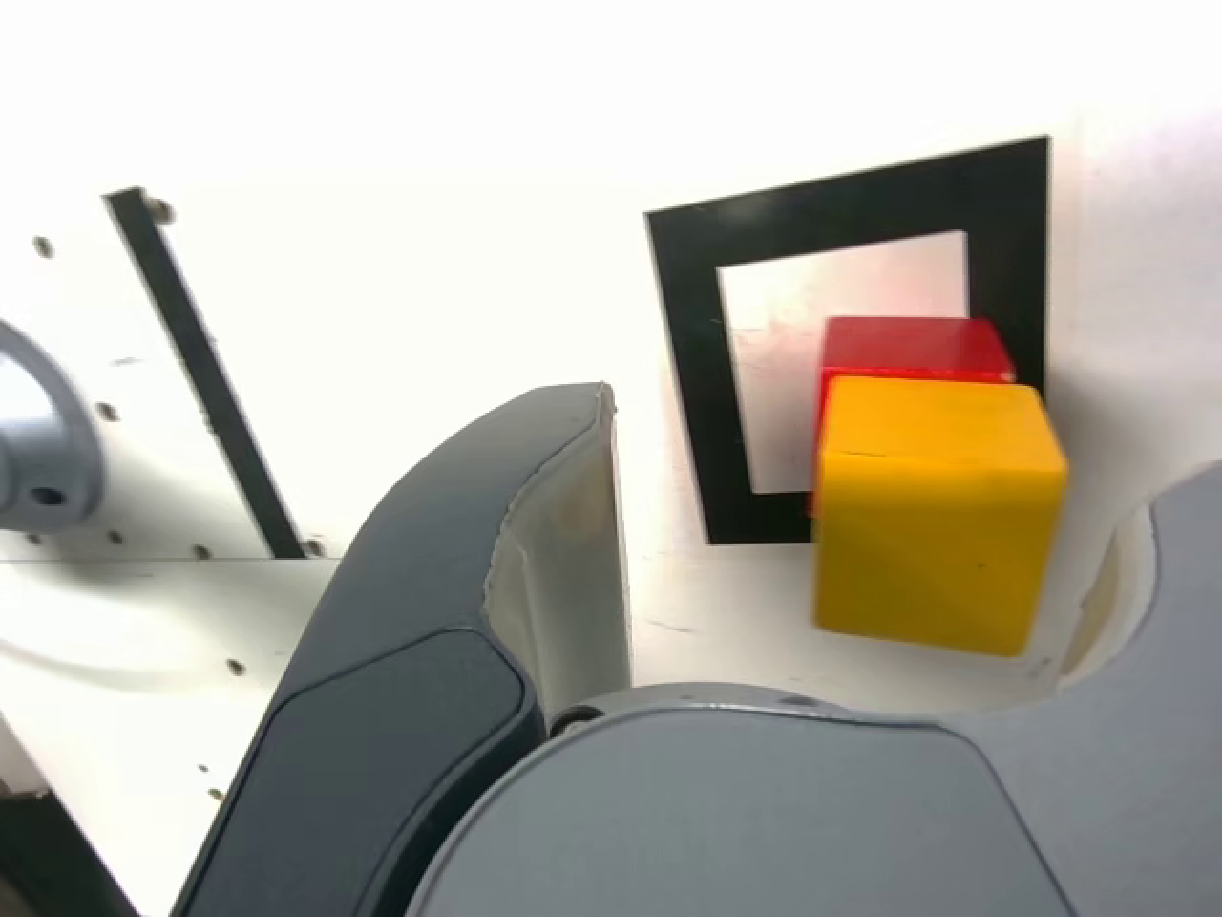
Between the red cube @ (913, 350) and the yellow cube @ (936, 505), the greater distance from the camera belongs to the red cube.
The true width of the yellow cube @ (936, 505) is 1.5 inches.
